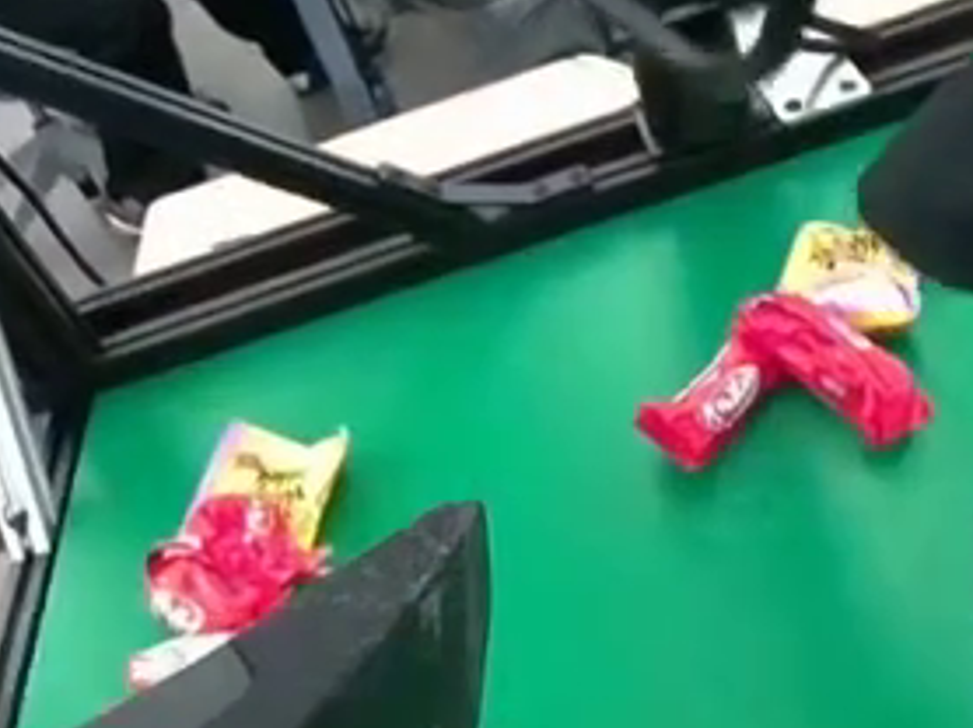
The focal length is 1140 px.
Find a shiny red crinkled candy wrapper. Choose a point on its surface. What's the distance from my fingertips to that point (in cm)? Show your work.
Where the fingertips would meet: pixel (739, 560), depth ~ 10.9 cm
Shiny red crinkled candy wrapper: pixel (225, 572), depth ~ 44.8 cm
Ahead = object depth - fingertip depth = 44.8 - 10.9 = 33.9 cm
Right of the fingertips ~ -17.0 cm
Down from the fingertips ~ 6.3 cm
Straight-line distance = sqrt(ahead**2 + right**2 + down**2) = sqrt(33.9**2 + (-17.0)**2 + 6.3**2) = 38.4 cm
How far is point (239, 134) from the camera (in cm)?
53.5
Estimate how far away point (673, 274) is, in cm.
54.8
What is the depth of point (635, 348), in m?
0.52
